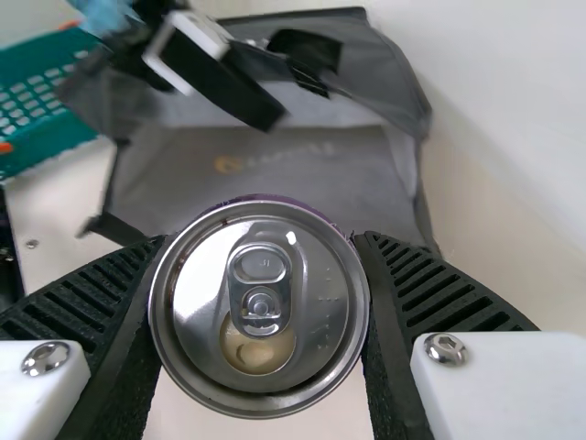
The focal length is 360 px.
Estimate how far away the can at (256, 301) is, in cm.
8.8
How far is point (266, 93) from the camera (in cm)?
26.6
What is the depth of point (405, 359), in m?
0.069
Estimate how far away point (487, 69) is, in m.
0.416
